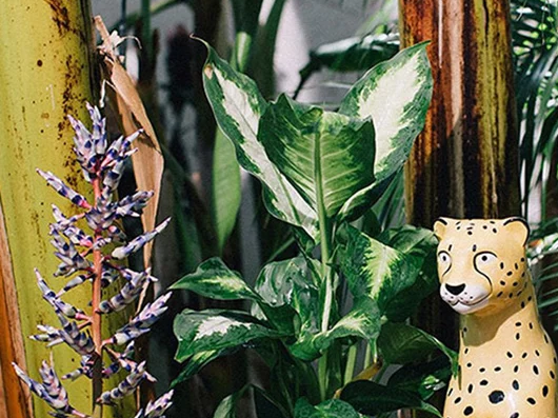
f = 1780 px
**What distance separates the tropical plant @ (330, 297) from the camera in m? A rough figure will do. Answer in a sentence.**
The range from the camera to the tropical plant @ (330, 297) is 1.3 m.

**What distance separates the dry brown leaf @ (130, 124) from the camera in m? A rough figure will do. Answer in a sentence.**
The range from the camera to the dry brown leaf @ (130, 124) is 1.4 m.

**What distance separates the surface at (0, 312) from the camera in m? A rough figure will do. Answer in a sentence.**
The range from the camera to the surface at (0, 312) is 1.4 m.

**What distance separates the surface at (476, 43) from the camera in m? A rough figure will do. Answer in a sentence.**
The range from the camera to the surface at (476, 43) is 1.4 m.

